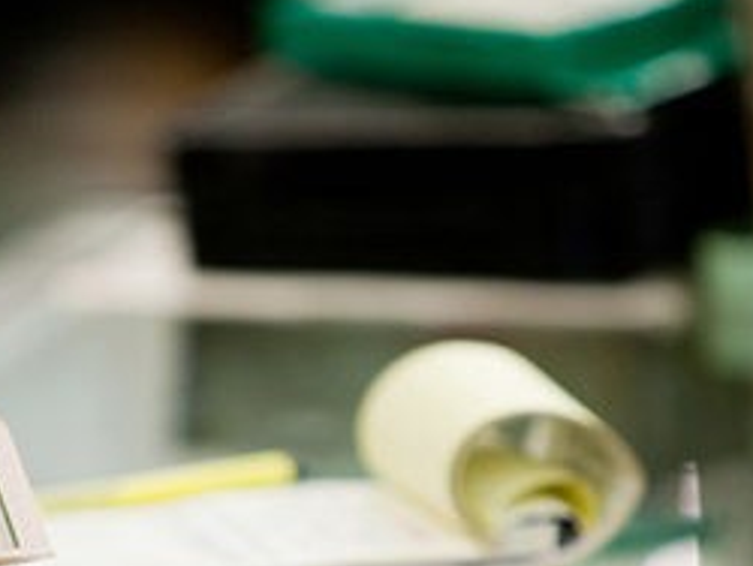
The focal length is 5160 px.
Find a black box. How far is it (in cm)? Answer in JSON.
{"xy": [453, 182], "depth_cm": 174.5}
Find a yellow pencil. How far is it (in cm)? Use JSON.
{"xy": [176, 483], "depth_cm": 139.6}
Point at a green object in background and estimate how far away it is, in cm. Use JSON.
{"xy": [507, 19], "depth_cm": 176.2}
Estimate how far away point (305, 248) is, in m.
1.756
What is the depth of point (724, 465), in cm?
145.3
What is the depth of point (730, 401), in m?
1.547
